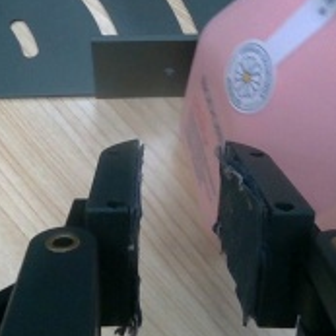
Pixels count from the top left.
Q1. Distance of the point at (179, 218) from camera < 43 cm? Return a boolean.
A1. true

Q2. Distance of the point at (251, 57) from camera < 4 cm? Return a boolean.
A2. false

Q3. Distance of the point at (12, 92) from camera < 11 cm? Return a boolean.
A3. false

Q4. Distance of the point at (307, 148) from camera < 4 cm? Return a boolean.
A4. false

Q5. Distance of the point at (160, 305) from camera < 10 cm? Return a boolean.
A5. false

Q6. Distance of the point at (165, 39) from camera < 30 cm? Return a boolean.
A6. true

